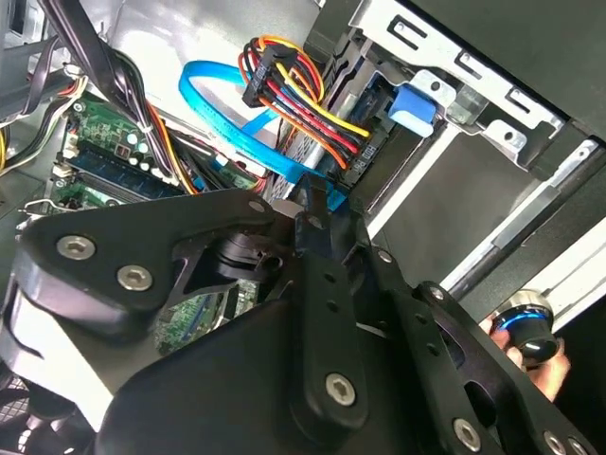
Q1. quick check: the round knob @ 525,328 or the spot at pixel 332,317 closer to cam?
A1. The spot at pixel 332,317

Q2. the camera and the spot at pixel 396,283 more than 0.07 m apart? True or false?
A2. True

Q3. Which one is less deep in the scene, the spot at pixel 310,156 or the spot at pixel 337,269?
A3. The spot at pixel 337,269

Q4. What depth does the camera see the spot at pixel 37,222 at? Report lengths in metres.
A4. 0.068 m

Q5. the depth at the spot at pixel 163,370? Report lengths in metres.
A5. 0.060 m

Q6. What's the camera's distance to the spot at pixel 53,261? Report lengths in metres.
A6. 0.063 m

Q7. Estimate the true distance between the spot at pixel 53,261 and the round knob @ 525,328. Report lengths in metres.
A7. 0.422 m

